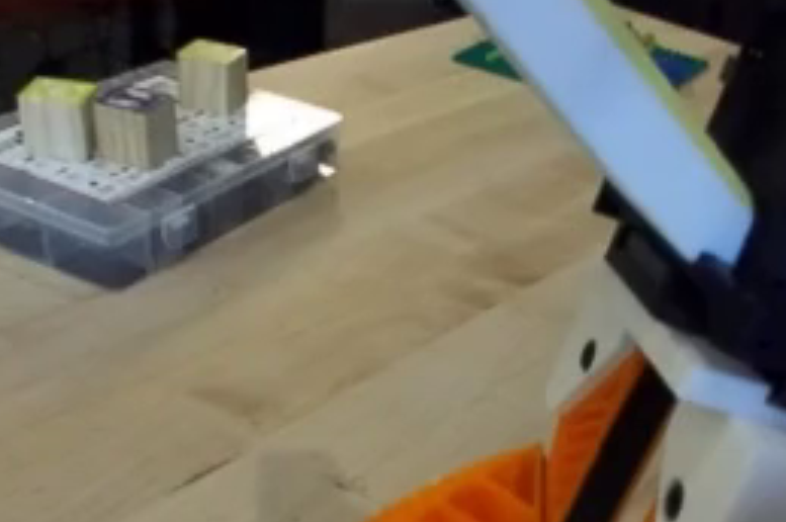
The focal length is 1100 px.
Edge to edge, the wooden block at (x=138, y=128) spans 3.8 cm.
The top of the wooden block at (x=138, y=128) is 6.6 cm above the tabletop.
